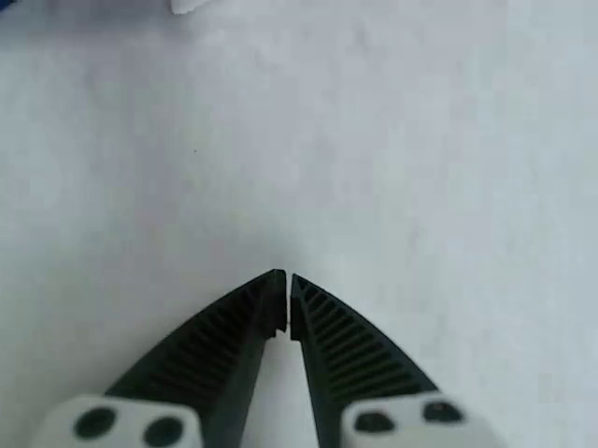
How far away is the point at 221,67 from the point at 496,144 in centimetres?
9.9

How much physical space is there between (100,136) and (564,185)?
0.525 feet

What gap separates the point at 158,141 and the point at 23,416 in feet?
0.339

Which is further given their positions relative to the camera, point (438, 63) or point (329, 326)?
point (438, 63)

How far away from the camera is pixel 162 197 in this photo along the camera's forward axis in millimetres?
147

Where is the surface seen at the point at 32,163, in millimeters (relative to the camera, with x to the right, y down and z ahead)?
(-99, -22, 151)

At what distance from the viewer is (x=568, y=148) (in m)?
0.141

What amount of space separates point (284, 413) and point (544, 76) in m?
0.142

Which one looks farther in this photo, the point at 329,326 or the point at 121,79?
the point at 121,79

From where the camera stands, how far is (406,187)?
0.142 m

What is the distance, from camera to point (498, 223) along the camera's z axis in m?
0.139

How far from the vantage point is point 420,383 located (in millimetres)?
88

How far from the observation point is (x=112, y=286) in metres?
0.145

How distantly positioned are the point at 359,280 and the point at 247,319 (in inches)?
1.79

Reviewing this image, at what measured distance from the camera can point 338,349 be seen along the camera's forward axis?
0.320 feet

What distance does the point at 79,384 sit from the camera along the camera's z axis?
0.141 metres

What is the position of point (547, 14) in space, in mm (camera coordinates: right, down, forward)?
(83, -73, 146)

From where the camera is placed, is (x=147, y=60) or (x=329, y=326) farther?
(x=147, y=60)

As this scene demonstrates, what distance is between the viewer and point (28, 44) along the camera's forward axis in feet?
0.509

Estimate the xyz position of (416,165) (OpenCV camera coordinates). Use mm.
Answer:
(36, -20, 143)

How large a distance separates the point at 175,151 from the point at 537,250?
0.127 meters
